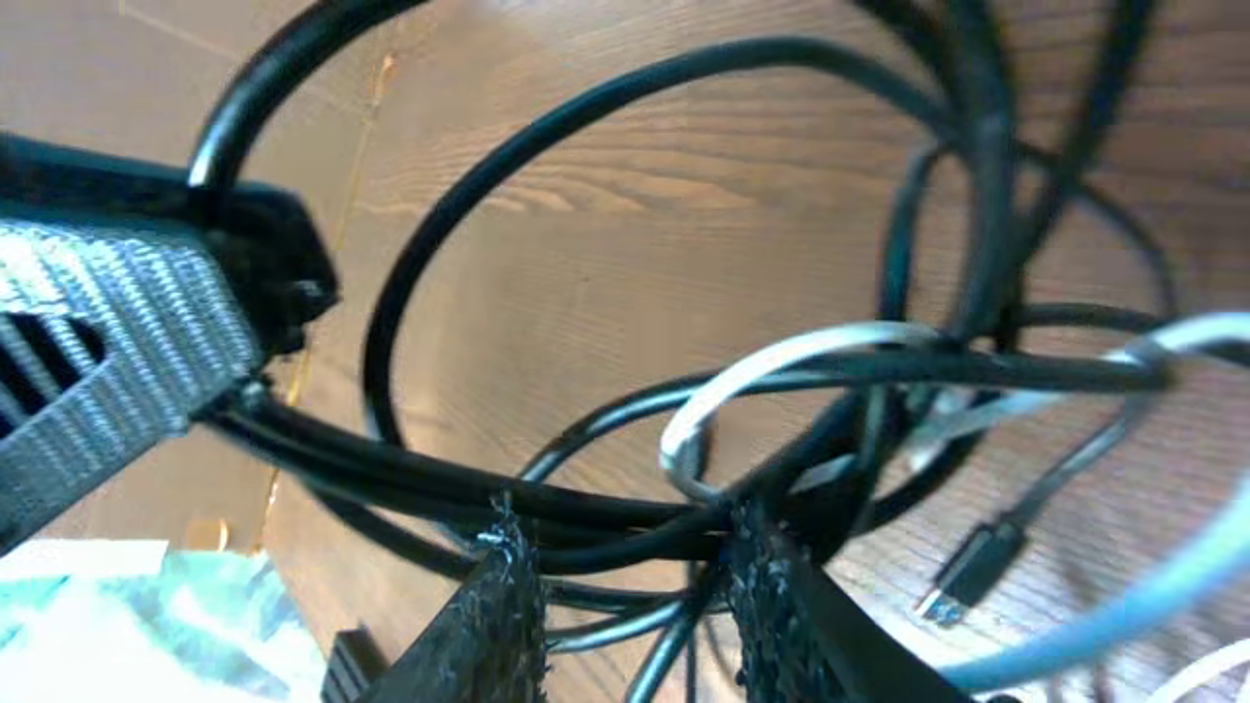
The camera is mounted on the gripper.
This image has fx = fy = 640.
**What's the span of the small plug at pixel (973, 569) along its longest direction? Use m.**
0.044m, roughly.

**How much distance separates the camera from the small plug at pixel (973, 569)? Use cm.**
Around 21.4cm.

